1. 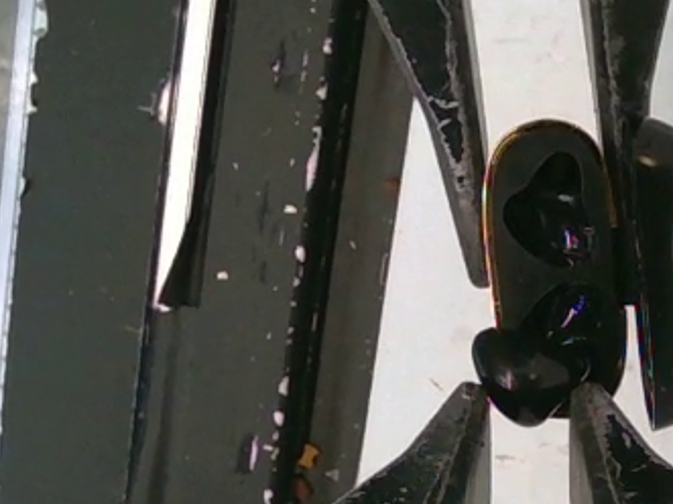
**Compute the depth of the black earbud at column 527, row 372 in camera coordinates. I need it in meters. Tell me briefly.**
About 0.148 metres from the camera.

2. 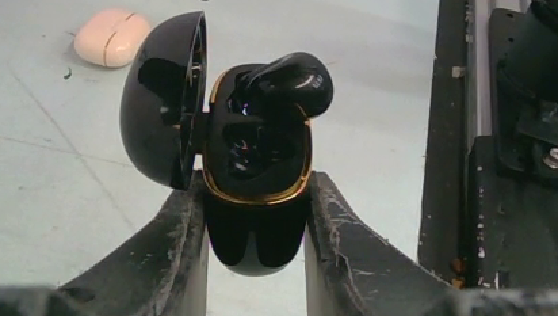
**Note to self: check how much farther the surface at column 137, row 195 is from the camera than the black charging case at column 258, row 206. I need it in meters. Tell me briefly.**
0.223 metres behind.

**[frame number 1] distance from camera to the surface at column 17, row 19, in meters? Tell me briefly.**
0.386 metres.

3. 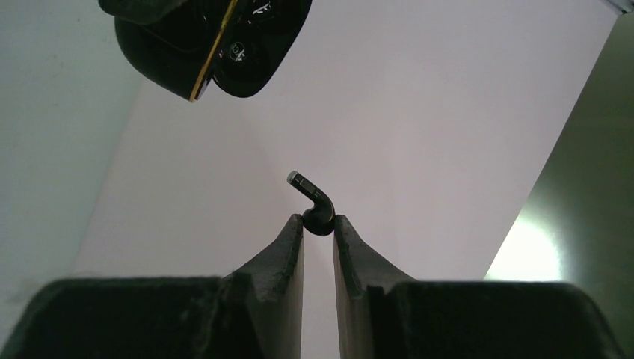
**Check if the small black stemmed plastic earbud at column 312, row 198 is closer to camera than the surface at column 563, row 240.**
Yes

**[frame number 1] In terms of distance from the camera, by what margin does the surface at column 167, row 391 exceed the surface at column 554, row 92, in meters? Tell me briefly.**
I'd say 0.052 metres.

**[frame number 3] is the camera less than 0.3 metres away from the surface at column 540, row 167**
No

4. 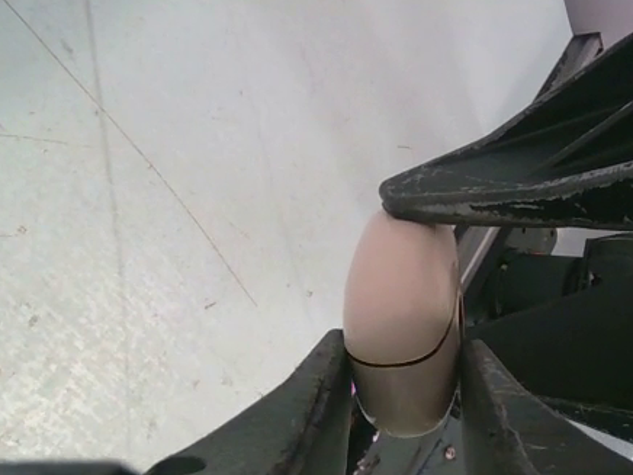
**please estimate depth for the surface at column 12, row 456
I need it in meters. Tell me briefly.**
Estimated at 0.238 metres.

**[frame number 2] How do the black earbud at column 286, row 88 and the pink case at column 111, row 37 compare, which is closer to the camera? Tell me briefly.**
The black earbud is nearer.

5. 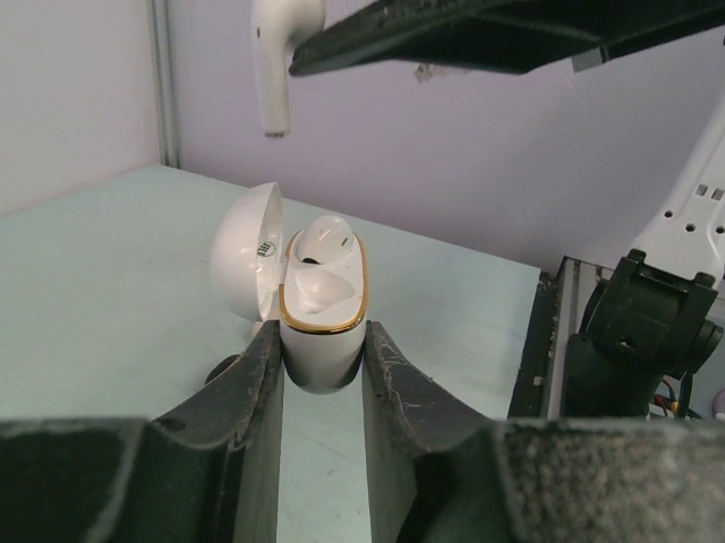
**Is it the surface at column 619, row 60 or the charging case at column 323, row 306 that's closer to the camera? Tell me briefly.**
The charging case at column 323, row 306.

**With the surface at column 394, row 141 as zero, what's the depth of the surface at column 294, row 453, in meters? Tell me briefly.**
Depth difference is -0.380 metres.

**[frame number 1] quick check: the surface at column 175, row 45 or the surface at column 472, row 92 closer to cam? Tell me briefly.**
The surface at column 472, row 92 is closest.

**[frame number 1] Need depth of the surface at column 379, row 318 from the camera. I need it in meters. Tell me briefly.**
It's about 0.354 metres away.

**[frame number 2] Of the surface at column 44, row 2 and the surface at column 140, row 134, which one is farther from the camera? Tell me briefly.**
Looks like the surface at column 44, row 2.

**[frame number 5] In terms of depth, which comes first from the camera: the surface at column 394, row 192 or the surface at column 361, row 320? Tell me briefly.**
The surface at column 361, row 320.

